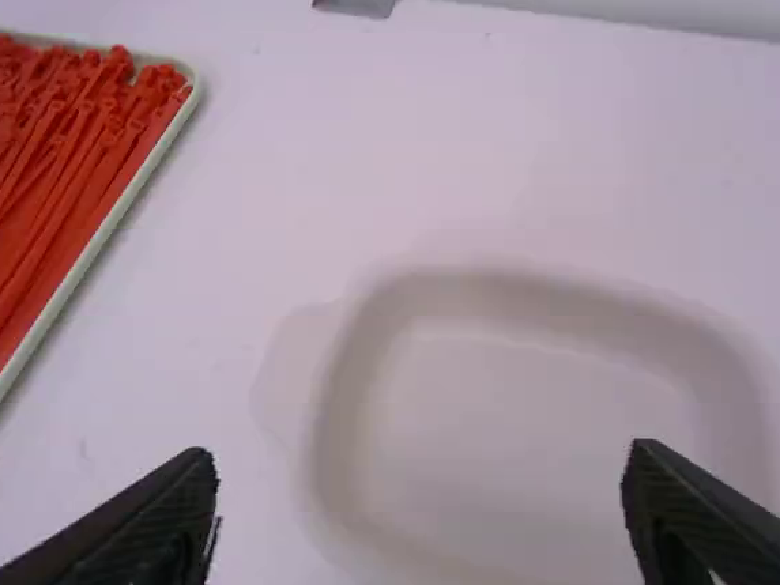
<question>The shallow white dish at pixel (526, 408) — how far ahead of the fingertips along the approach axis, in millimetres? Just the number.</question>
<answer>132</answer>
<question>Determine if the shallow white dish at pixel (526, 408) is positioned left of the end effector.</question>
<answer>no</answer>
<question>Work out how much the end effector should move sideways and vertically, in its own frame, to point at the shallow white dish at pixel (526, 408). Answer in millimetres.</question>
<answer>right 50, then down 94</answer>
